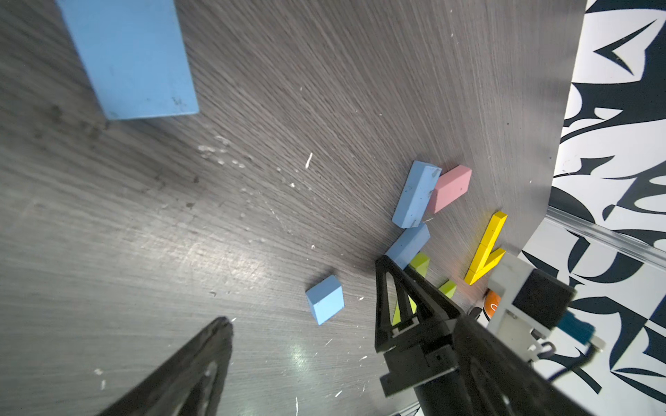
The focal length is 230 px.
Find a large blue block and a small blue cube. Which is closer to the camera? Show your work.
Large blue block: at (133, 57), depth: about 7.6 cm
Small blue cube: at (324, 299), depth: about 19.5 cm
Depths: 7.6 < 19.5
Answer: large blue block
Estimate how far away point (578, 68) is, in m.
0.397
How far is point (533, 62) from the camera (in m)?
0.275
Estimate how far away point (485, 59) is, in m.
0.215
